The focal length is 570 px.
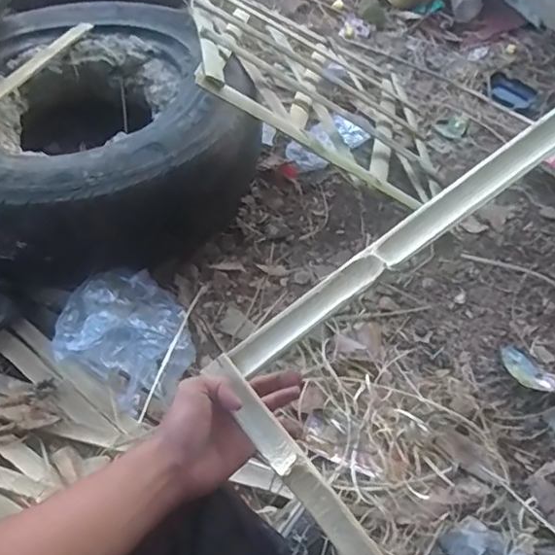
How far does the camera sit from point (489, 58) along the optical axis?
4.310 ft

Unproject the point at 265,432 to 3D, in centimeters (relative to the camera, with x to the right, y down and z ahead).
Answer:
(-1.1, 12.8, 47.8)

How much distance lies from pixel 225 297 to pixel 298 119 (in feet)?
0.975

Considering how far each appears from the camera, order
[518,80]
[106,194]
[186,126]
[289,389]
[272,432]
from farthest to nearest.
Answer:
[518,80] → [186,126] → [106,194] → [289,389] → [272,432]

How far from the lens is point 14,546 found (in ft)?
1.163

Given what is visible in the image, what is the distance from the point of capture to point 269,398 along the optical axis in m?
0.535

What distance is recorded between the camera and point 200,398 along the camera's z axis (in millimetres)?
462

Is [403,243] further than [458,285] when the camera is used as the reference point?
No

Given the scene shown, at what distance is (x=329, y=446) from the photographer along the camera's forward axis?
0.717 meters

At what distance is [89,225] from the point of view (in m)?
0.735

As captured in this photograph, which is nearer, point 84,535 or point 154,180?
point 84,535

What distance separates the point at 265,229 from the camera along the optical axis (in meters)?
0.951

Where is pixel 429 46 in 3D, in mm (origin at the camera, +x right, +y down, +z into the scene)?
(355, -547, 1388)

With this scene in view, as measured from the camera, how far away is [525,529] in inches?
26.68

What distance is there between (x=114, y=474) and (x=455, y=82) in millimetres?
1170

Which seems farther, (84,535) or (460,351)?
(460,351)

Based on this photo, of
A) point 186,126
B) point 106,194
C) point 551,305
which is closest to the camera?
point 106,194

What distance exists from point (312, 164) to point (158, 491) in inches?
29.39

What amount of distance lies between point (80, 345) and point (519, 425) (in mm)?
571

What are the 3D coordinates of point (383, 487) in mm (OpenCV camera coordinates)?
(123, 248, 691)

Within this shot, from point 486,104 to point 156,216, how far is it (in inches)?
30.55

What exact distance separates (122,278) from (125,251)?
3.9cm

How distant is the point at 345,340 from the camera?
82.6 centimetres
